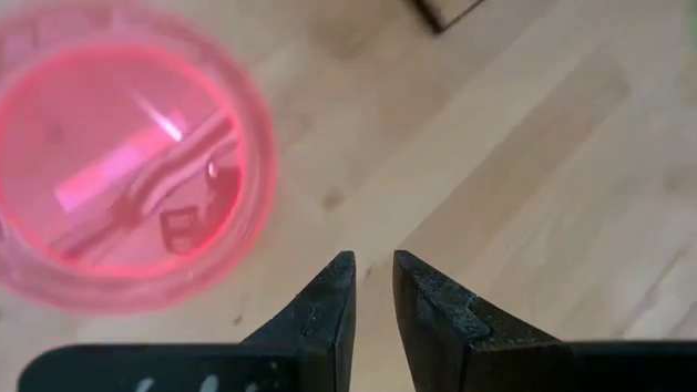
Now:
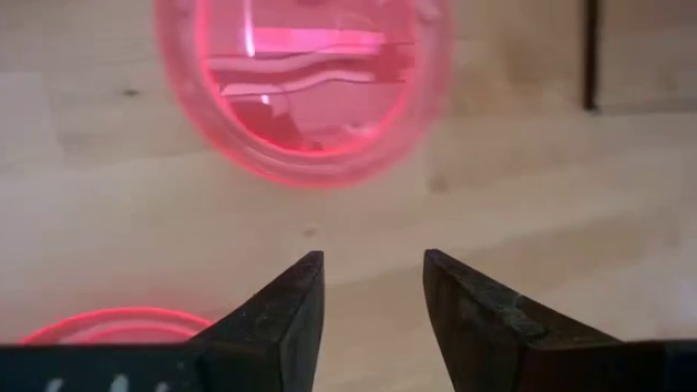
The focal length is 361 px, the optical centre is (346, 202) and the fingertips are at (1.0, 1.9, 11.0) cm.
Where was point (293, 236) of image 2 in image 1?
[226, 330]
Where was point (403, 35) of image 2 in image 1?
[205, 107]
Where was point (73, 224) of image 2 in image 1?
out of view
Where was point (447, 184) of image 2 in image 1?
[340, 194]
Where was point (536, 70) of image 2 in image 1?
[359, 31]
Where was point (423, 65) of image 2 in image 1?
[240, 120]
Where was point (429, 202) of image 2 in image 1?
[332, 219]
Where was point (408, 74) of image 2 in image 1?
[234, 137]
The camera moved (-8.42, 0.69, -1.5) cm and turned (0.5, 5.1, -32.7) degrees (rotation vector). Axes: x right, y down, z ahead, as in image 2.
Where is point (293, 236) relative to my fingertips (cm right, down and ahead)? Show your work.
Match in image 1: (226, 330)
Lens distortion: small
With the camera's turn undone = (226, 330) rotated by (-0.5, -5.1, 32.7) degrees = (136, 241)
Shift in x = 136 - 293 = -157 px
Pixels from centre = 136 - 346 = -210 px
Depth = (focal length * move right - pixels from centre * move ahead) / shift = (361 * (-8.42) - (-210) * (-1.5)) / (-157) = (-3039.62 - 315) / (-157) = -3354.62 / (-157) = 21.4 cm
Right of the camera = (x - centre x) * depth / focal length = (293 - 346) * 21.4 / 361 = -3.1 cm
Down from the camera = (y - centre y) * depth / focal length = (236 - 202) * 21.4 / 361 = 2.0 cm
From the fingertips = (right, down, depth) - fingertips = (-3.1, 2.0, 21.4) - (1.0, 1.9, 11.0) = (-4.1, 0.1, 10.4) cm
Between the fingers? no
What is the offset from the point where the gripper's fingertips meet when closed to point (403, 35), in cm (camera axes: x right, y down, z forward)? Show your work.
Match in image 1: (205, 107)
Lens distortion: small
With the camera's turn undone = (205, 107) rotated by (-0.5, -5.1, 32.7) degrees = (245, 35)
Shift in x = 245 - 403 = -158 px
Pixels from centre = 245 - 346 = -101 px
Depth = (focal length * move right - pixels from centre * move ahead) / shift = (361 * (-8.42) - (-101) * (-1.5)) / (-158) = (-3039.62 - 151.5) / (-158) = -3191.12 / (-158) = 20.2 cm
Right of the camera = (x - centre x) * depth / focal length = (403 - 346) * 20.2 / 361 = 3.2 cm
Down from the camera = (y - centre y) * depth / focal length = (35 - 202) * 20.2 / 361 = -9.3 cm
From the fingertips = (right, down, depth) - fingertips = (3.2, -9.3, 20.2) - (1.0, 1.9, 11.0) = (2.2, -11.2, 9.2) cm
Between the fingers? no
